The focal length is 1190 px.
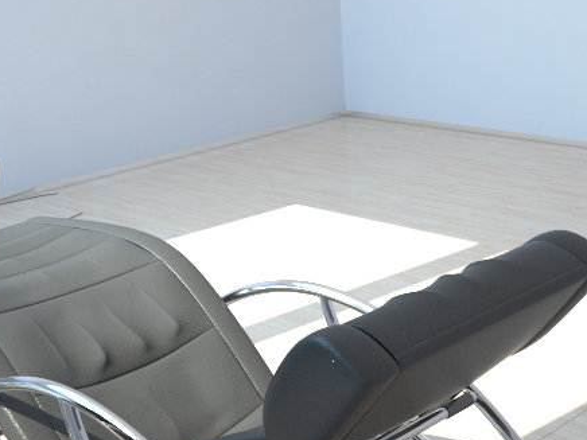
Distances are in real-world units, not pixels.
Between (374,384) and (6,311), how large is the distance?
142 centimetres

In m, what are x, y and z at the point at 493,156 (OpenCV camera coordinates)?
(1.20, -0.38, 7.12)

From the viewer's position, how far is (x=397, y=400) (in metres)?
2.10

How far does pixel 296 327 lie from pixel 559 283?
2459 millimetres

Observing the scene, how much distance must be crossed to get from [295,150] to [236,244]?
198 cm

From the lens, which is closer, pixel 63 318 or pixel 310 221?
pixel 63 318

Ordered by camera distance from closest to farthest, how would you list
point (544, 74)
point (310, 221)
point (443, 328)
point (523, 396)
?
point (443, 328) < point (523, 396) < point (310, 221) < point (544, 74)

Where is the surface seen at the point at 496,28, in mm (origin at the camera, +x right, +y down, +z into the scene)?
(1288, -1213, 7465)

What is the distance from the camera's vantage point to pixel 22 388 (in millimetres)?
2658

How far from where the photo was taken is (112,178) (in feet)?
23.6

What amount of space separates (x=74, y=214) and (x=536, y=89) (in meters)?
2.93

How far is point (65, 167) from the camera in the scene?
7.03 m

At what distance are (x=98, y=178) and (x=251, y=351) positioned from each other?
416 cm

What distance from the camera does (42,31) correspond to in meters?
6.77

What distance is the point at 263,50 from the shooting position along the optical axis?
7.96 metres

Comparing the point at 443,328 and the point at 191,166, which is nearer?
the point at 443,328

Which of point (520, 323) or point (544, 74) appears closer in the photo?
point (520, 323)

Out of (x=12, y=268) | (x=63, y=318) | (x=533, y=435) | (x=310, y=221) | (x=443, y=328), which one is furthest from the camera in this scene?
(x=310, y=221)

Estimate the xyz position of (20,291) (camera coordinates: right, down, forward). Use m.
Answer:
(-0.70, 0.18, 3.15)

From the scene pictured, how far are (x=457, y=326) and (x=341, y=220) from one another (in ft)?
13.0

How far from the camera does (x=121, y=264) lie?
332 cm

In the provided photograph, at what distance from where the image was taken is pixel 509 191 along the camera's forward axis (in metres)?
6.33

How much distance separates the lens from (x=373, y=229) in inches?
230
